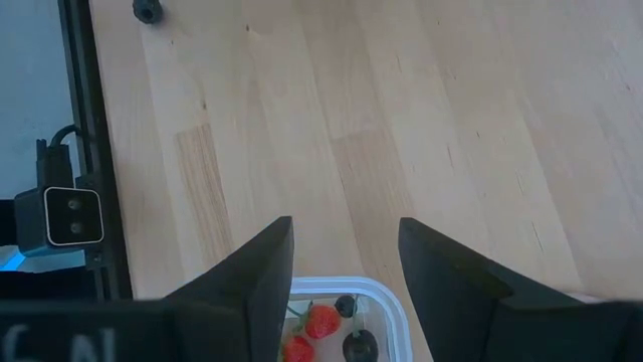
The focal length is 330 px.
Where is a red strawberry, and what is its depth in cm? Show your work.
Pixel: (323, 318)
Opposite edges: (307, 319), (339, 325)
Span in the image = sqrt((339 - 307)^2 + (325 - 319)^2) = 33 px
Physical span: about 2.4 cm
Distance from the camera = focal length * physical span / span in the image = 330 * 2.4 / 33 = 24.0 cm
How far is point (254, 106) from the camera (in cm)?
26.7
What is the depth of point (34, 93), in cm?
29.6
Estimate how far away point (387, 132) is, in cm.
24.8
